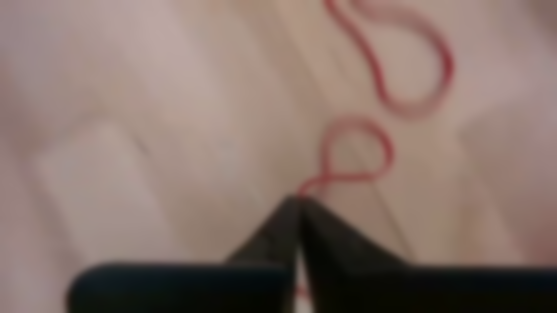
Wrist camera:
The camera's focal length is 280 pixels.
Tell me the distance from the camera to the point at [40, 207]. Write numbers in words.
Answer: thirteen centimetres
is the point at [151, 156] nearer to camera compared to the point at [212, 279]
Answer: no
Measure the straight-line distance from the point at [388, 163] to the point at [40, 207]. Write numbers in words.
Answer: sixteen centimetres
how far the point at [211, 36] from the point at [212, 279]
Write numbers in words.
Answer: twelve centimetres
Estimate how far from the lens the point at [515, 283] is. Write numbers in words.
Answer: three centimetres
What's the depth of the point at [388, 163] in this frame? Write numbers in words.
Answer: thirteen centimetres
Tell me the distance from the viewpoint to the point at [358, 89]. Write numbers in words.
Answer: thirteen centimetres
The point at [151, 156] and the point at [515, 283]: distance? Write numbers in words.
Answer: thirteen centimetres
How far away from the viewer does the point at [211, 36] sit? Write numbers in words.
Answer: thirteen centimetres
